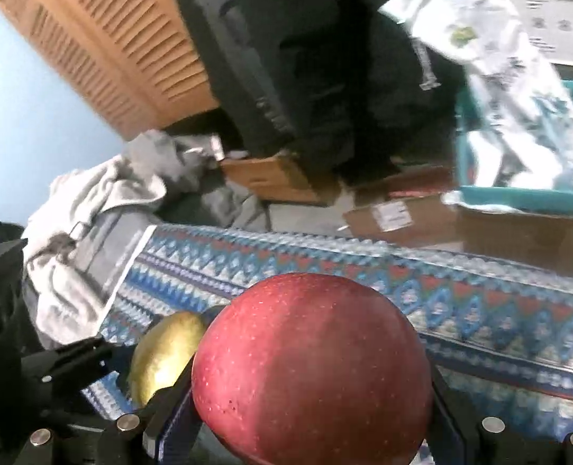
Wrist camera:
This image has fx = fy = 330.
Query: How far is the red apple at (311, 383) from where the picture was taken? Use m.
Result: I'd estimate 0.069 m.
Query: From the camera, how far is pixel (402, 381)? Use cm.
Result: 7.4 cm.
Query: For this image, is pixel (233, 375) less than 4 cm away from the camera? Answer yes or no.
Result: no
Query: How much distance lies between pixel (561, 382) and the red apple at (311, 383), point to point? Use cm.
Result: It comes to 29.2 cm.
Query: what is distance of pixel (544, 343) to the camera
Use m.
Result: Pixel (544, 343) sits about 0.221 m away.
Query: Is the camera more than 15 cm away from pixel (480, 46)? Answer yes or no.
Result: yes
